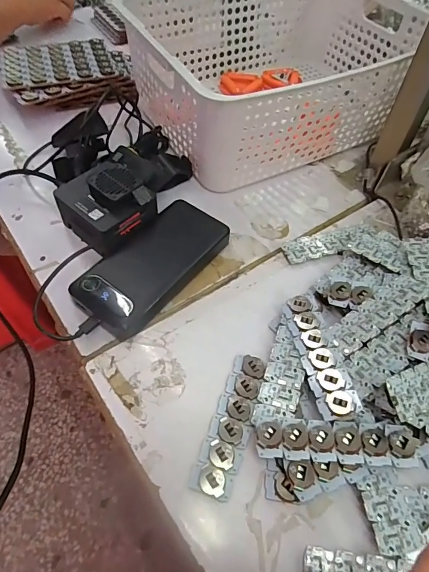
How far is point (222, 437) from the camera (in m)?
0.284
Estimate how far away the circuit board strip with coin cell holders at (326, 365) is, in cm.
30.4
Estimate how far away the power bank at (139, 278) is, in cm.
36.8
